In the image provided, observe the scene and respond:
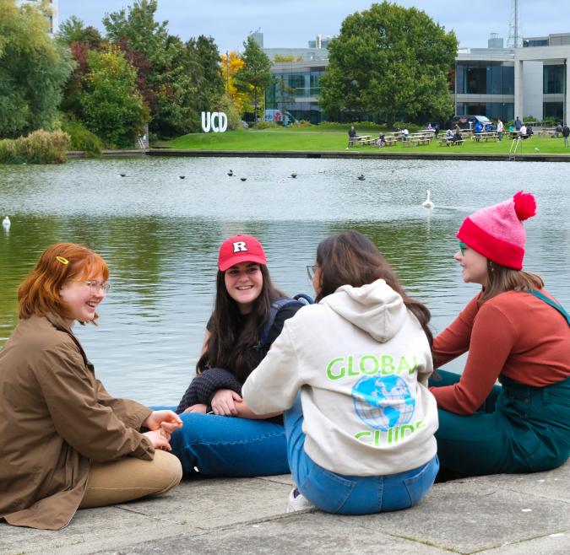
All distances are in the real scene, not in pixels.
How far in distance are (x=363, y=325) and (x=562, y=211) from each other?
2264cm

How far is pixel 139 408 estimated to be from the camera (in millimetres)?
4809

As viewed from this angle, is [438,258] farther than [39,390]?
Yes

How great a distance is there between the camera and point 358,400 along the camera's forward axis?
3855mm

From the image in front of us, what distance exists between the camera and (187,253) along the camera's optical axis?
17.7 m

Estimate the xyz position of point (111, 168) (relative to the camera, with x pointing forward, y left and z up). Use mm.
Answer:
(49781, 7743, 4868)

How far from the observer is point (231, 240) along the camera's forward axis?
5098mm

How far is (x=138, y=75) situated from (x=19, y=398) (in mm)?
77290

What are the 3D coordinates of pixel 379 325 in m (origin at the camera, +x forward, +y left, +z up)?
(3.84, -0.32, -0.16)

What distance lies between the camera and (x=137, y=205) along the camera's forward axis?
93.1 feet

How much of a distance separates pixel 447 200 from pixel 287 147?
37.4 meters

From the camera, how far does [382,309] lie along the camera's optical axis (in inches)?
150

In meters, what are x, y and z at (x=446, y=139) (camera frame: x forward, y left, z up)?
(64.69, -9.33, 7.99)

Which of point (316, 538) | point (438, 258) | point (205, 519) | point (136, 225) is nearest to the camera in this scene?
point (316, 538)

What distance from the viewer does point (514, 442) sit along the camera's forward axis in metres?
4.59

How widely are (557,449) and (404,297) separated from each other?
3.51 feet

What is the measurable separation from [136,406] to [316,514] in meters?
1.19

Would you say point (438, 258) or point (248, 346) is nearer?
point (248, 346)

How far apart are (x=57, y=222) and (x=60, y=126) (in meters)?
40.2

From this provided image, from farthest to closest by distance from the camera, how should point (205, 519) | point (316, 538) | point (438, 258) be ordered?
point (438, 258) > point (205, 519) > point (316, 538)

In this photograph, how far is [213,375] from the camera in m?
5.10

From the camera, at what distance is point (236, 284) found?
5.04 meters

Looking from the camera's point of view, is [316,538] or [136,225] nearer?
[316,538]
